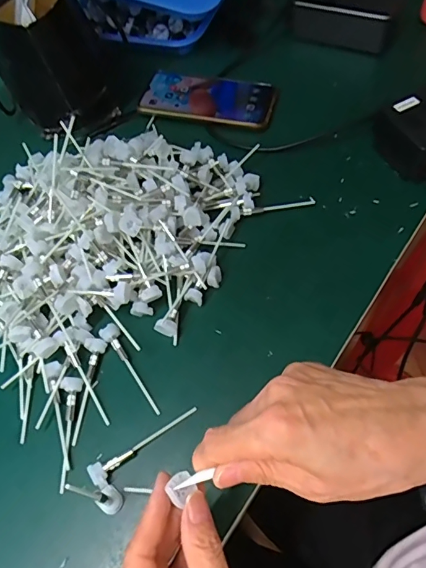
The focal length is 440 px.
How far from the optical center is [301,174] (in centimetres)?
48.2

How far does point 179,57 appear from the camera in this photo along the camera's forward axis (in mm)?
621

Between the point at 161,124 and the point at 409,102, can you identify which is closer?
the point at 409,102

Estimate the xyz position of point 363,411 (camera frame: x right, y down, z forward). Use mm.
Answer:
(77, 66, 229)

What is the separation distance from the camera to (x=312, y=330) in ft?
1.301

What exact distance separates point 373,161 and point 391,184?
0.113ft

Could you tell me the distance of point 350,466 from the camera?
216mm

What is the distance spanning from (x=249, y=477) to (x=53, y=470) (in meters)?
0.185

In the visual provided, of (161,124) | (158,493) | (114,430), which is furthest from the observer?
(161,124)

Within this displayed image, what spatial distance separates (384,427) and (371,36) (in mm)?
524

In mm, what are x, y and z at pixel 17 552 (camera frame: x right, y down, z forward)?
(-145, 199, 328)

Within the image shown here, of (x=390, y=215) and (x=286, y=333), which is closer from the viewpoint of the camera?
(x=286, y=333)

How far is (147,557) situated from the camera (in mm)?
234

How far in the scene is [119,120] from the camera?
560 millimetres

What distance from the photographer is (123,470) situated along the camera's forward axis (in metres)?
0.348

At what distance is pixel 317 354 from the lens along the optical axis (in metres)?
0.384

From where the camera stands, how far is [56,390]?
1.233 feet

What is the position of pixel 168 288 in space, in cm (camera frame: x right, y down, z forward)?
(-4.2, 0.4, 41.0)

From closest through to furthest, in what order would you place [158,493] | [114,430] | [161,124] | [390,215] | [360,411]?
[360,411], [158,493], [114,430], [390,215], [161,124]

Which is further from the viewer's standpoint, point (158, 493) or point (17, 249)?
point (17, 249)

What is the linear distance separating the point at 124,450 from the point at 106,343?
93 mm

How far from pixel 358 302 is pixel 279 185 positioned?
15.3 centimetres

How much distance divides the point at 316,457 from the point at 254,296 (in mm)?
211
